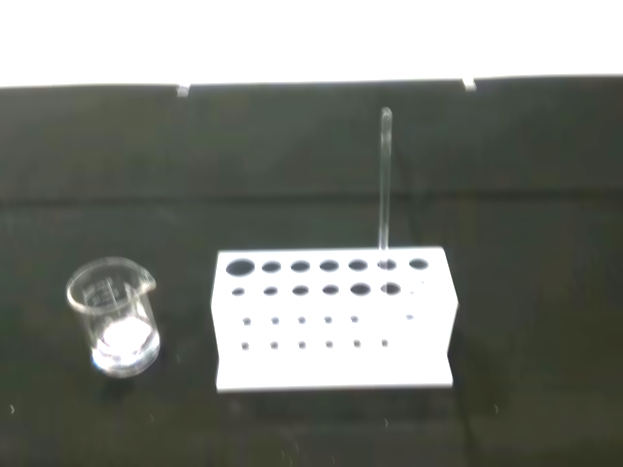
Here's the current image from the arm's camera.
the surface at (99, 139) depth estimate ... 0.92 m
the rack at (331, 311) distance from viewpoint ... 0.56 m
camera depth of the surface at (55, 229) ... 0.77 m
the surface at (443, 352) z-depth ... 0.59 m
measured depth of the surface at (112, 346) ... 0.58 m
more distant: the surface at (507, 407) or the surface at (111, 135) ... the surface at (111, 135)
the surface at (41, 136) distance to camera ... 0.93 m
